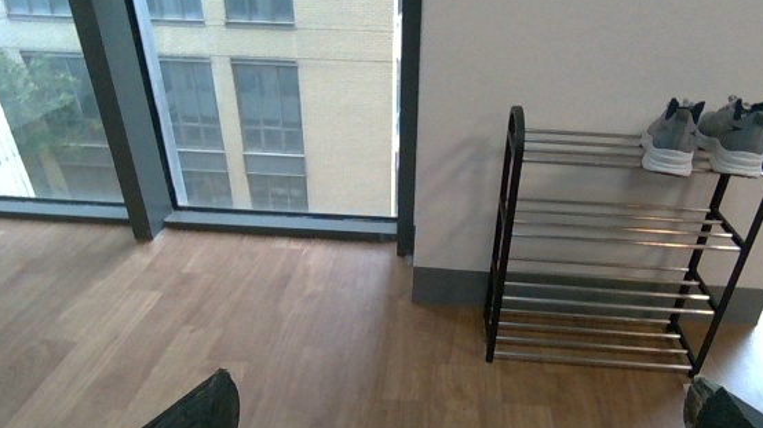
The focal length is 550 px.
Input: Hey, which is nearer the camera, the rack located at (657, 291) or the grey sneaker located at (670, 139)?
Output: The grey sneaker.
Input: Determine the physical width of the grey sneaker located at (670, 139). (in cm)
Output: About 8.9 cm.
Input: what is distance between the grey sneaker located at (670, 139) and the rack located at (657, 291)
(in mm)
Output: About 449 mm.
